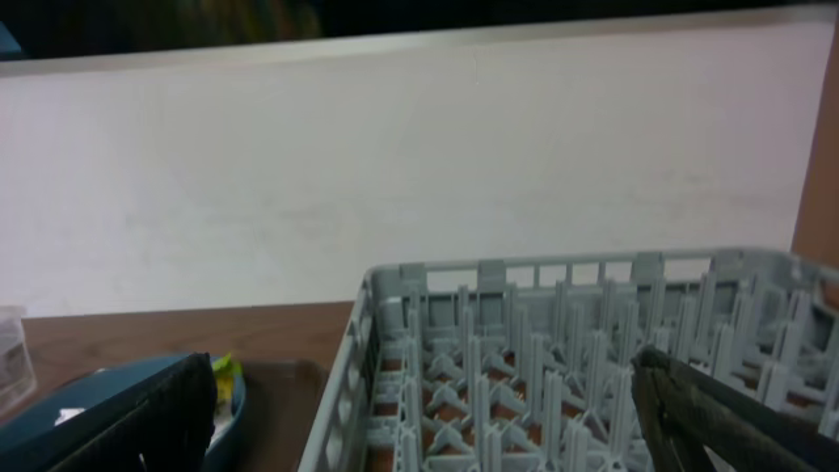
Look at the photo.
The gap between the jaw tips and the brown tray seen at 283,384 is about 0.418 m.
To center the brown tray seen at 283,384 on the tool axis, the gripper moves 0.146 m to the left and 0.272 m down.
